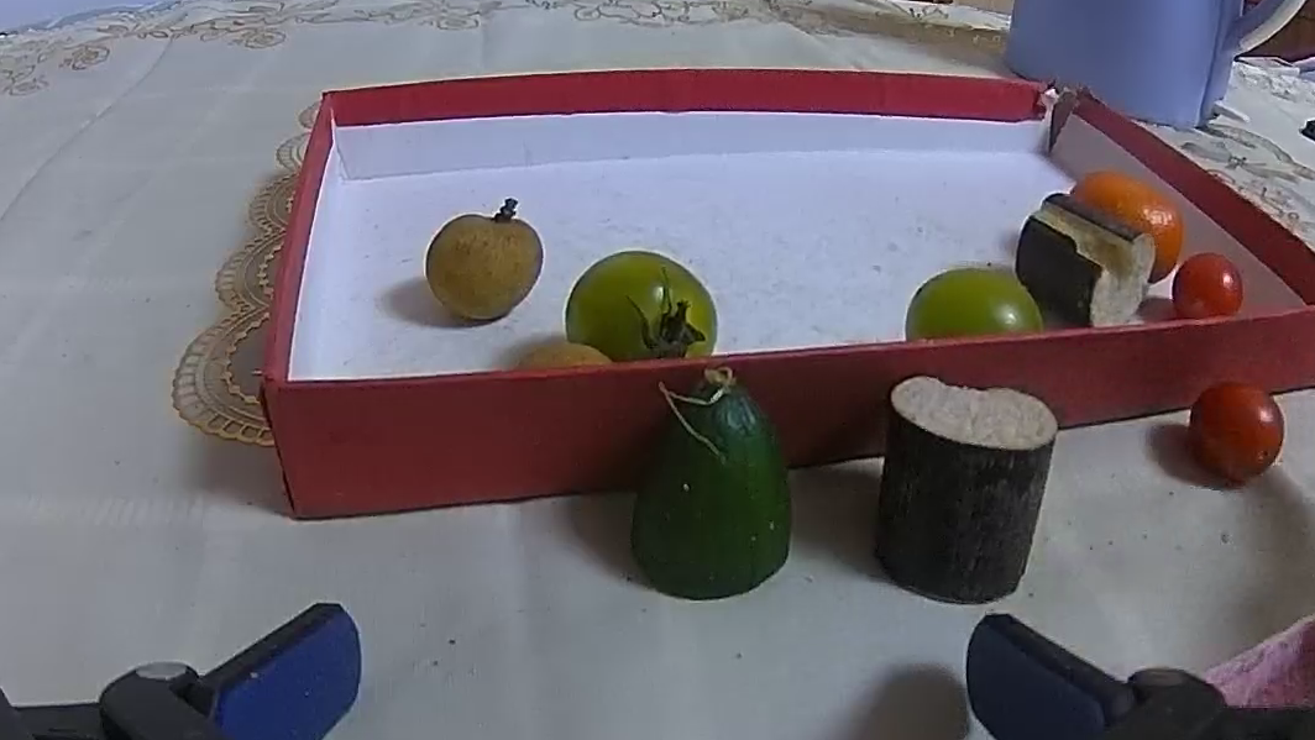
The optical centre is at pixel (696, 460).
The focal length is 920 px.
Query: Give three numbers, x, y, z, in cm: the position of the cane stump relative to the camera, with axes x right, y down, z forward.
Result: (5.4, 1.6, 16.1)
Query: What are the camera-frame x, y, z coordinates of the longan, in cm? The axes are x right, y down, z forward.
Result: (-4.5, -3.2, 22.6)
